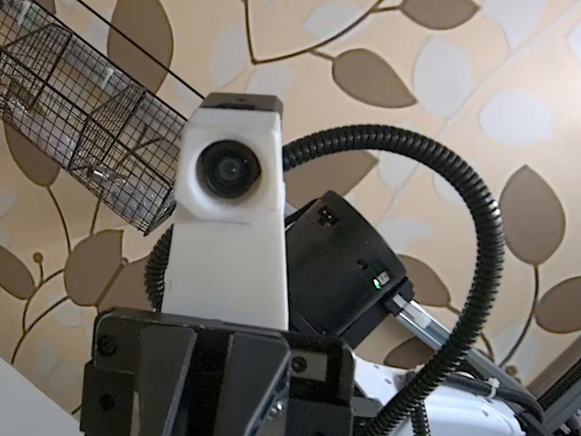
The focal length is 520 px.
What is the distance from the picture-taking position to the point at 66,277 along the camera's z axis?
744 mm

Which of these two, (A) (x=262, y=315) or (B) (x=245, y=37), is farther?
(B) (x=245, y=37)

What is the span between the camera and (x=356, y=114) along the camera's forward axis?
71.8 cm

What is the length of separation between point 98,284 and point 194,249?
24.48 inches

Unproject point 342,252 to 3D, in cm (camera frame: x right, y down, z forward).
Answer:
(2.2, 1.6, 26.8)

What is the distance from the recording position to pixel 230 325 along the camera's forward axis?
194 millimetres

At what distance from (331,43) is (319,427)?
58.2cm

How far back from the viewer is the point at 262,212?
182 millimetres

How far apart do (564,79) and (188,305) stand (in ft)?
2.14

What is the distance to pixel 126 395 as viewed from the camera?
0.616 feet

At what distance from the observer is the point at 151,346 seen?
0.547 feet

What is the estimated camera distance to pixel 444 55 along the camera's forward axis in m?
0.71

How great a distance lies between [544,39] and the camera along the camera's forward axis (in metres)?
0.71

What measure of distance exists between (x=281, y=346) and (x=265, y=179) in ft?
0.17

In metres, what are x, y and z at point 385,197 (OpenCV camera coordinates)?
(0.112, -0.023, 0.732)

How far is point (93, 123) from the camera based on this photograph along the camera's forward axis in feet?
1.95

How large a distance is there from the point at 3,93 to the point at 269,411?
23.05 inches

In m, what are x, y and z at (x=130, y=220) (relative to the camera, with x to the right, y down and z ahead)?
(-0.189, 0.003, 0.584)

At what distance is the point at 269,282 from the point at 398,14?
0.58 meters
